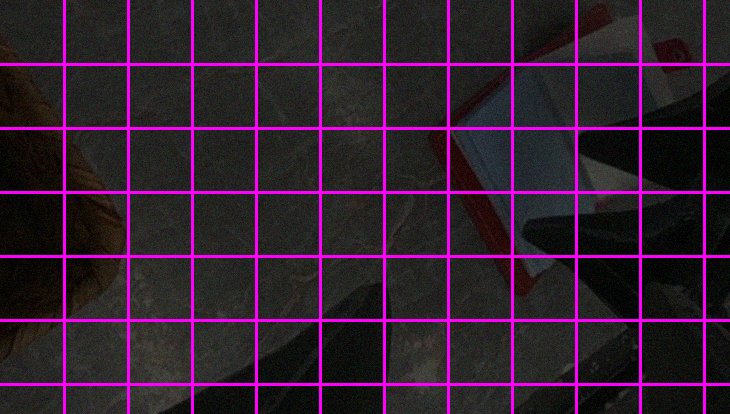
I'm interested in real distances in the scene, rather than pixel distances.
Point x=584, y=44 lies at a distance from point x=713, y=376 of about 35.2 centimetres.
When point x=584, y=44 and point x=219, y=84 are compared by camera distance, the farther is point x=584, y=44.
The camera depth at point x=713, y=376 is 8.6 centimetres.
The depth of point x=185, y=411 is 9.1 centimetres.
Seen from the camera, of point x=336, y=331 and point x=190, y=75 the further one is point x=190, y=75.
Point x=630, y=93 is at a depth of 42.0 centimetres.
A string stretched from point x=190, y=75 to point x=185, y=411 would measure 23.4 centimetres.
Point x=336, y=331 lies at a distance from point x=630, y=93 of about 35.5 centimetres.
